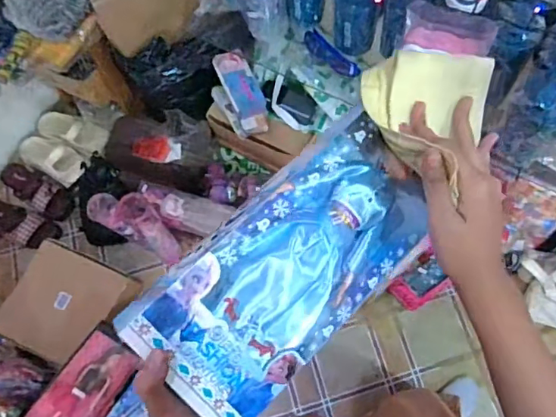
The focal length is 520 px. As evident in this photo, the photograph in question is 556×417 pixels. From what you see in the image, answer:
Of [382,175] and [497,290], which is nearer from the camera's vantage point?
[497,290]

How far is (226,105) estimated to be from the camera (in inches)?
49.43

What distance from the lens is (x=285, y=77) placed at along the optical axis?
122.6 cm

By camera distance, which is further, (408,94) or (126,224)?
(126,224)

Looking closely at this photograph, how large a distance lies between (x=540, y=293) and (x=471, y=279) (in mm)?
1046

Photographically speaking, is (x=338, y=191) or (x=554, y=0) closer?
(x=338, y=191)

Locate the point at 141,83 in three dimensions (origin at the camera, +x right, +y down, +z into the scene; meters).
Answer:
(-0.303, -0.279, 1.195)

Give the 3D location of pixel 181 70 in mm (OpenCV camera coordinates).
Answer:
(-216, -313, 1201)

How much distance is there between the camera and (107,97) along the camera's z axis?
1365 millimetres

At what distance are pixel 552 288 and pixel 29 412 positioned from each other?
4.153 feet

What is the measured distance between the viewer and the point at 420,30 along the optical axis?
0.79 meters

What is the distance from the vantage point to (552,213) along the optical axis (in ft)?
3.88

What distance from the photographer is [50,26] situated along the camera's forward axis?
107.9 cm

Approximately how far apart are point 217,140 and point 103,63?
345mm

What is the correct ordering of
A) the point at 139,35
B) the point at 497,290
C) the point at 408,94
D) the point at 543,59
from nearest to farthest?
the point at 497,290 → the point at 408,94 → the point at 543,59 → the point at 139,35

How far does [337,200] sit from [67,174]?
1289 millimetres

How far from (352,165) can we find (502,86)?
51.4 cm

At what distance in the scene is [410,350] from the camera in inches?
52.29

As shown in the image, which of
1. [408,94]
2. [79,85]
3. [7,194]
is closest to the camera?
[408,94]

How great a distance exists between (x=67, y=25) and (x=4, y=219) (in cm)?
71.0

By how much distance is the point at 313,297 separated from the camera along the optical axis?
416 millimetres

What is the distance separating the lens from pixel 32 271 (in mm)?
1385

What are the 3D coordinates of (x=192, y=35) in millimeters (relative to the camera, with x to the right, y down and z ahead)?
(-189, -382, 1177)
